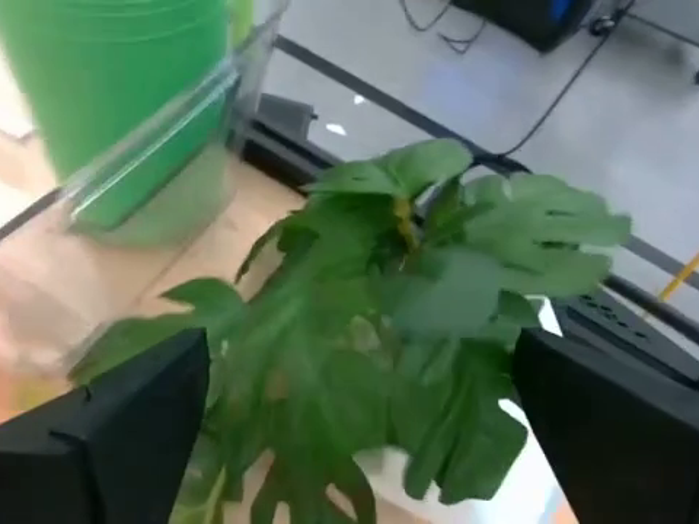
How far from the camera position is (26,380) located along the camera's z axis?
17.0 cm

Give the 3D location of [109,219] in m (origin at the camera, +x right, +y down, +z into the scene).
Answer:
(-0.098, -0.018, 0.186)

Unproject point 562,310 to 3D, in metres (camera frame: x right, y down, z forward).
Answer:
(0.100, 0.023, 0.229)

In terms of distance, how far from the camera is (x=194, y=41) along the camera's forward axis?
13.3 cm

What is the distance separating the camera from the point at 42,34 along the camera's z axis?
11.1 centimetres

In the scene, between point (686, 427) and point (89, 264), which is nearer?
point (686, 427)

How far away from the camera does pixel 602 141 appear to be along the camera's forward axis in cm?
159.8

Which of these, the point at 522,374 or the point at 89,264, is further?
the point at 89,264

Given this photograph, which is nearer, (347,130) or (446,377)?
(446,377)

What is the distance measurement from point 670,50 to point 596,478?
246.9cm

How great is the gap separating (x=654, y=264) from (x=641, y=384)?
1.53 meters

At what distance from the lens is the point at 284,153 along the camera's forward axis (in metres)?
0.24

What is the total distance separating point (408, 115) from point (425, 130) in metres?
0.07

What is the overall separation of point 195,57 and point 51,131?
0.05m

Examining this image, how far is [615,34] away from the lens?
196.7 centimetres

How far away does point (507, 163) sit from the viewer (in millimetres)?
1390

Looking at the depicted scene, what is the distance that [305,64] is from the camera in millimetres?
1500

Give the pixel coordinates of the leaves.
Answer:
[407, 291]
